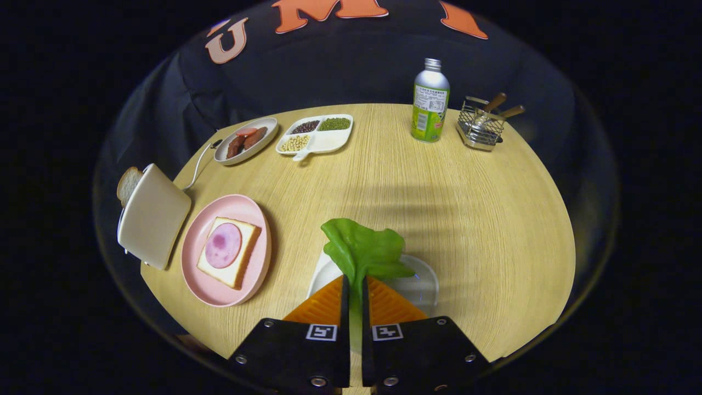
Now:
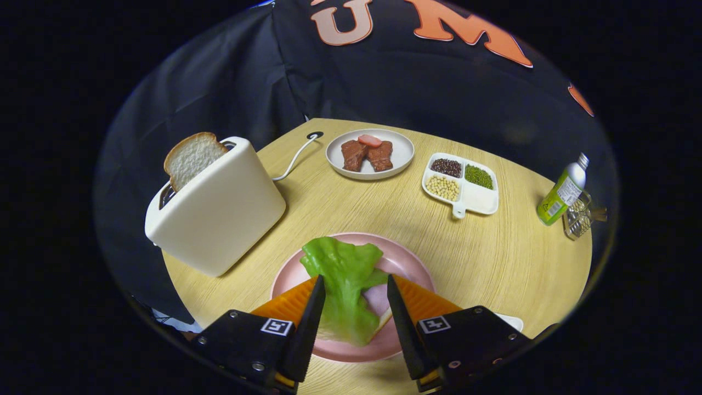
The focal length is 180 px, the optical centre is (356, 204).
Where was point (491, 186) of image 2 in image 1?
[346, 127]
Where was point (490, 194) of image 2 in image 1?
[342, 133]
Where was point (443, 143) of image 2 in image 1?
[314, 111]
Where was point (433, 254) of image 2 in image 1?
[281, 197]
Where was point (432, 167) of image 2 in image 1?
[292, 132]
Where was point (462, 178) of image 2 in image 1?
[314, 130]
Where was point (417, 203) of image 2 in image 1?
[274, 164]
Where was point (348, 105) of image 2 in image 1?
[245, 108]
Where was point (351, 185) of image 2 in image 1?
[232, 170]
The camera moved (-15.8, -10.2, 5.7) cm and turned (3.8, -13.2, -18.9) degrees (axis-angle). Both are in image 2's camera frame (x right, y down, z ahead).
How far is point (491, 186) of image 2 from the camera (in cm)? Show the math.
Same point in image 1: (346, 127)
Lens distortion: too large to triangulate
Depth by eye ~ 28.8 cm
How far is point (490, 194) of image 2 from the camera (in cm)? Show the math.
Same point in image 1: (342, 133)
Lens distortion: too large to triangulate
Depth by eye ~ 27.1 cm
